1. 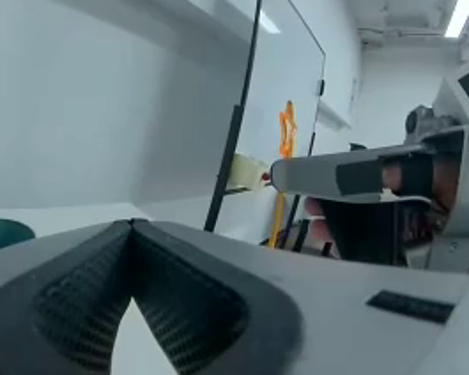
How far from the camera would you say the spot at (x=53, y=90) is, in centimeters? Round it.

61

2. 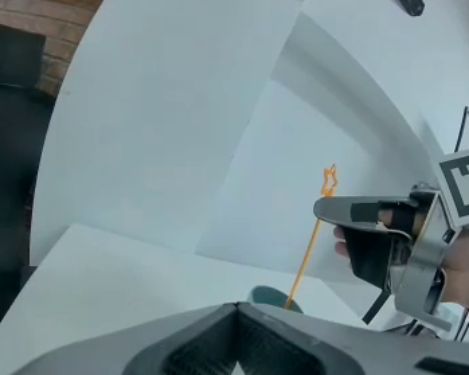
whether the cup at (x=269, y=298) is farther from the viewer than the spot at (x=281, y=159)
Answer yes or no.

no

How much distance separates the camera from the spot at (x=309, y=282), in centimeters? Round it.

62

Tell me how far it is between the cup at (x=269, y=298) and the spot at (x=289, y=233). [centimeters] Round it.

58

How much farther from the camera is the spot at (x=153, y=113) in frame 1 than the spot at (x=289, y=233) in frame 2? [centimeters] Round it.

19

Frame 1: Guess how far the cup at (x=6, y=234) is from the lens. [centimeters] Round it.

28

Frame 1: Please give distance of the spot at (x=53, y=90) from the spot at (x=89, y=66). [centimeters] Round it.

14

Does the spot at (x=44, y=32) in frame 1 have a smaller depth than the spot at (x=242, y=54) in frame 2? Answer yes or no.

no

